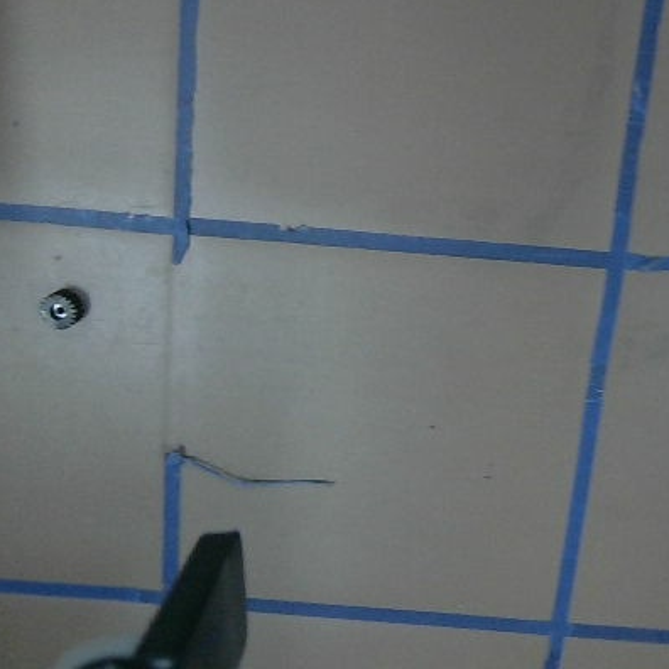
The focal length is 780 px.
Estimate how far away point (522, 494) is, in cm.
47.6
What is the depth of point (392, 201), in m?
0.44
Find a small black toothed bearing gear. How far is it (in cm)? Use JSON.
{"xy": [65, 306], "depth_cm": 44.4}
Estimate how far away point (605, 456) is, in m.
0.47
